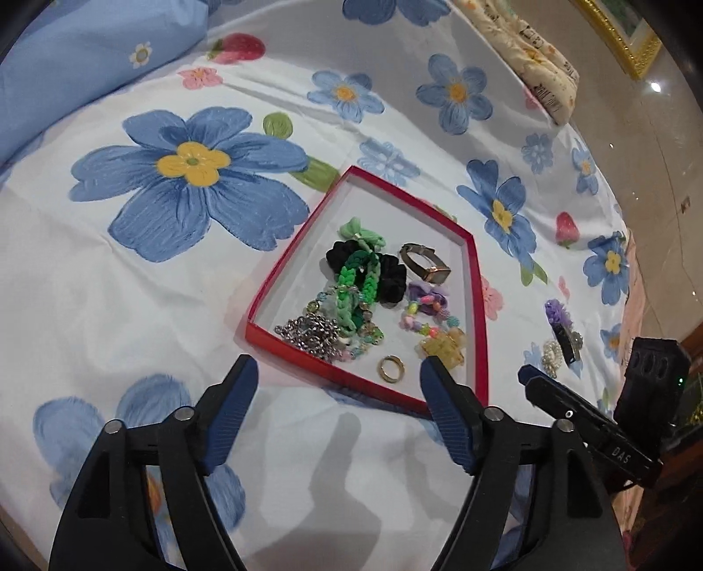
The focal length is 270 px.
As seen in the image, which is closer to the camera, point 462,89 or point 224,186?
point 224,186

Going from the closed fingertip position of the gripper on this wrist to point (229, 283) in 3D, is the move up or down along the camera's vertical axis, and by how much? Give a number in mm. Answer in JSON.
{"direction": "up", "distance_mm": 39}

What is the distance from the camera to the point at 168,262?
0.176 metres

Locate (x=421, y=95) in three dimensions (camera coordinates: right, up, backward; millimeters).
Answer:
(161, 376, -411)

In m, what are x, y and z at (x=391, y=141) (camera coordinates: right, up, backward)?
(0.095, 0.267, -0.434)

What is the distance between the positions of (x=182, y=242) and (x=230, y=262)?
0.148 ft

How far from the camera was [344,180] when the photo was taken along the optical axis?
35.5 centimetres

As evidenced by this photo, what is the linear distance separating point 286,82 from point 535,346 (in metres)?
0.616

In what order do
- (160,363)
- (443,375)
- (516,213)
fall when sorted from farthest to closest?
(516,213)
(160,363)
(443,375)

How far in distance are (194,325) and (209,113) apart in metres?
0.312

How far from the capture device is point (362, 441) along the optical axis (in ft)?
0.467

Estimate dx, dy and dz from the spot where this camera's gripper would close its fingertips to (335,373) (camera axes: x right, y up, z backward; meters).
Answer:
(-0.002, -0.022, -0.047)

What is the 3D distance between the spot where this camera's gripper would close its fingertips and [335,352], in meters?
0.077

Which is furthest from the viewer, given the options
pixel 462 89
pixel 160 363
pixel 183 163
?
pixel 462 89

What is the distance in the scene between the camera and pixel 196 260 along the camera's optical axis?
0.621 feet

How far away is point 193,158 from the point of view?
9.72 inches

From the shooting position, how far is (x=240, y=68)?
0.348 m

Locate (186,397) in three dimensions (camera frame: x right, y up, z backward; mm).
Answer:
(-76, -54, -111)

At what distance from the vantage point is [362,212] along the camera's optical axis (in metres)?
0.334

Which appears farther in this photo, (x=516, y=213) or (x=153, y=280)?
(x=516, y=213)

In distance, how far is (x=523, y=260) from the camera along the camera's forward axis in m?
0.495

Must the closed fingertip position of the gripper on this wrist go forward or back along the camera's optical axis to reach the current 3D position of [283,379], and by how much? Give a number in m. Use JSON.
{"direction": "forward", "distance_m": 0.045}

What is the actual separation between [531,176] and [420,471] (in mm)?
695

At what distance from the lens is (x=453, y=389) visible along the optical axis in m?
0.089

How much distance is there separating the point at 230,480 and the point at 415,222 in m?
0.371

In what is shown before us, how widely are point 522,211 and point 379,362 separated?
61.6 centimetres
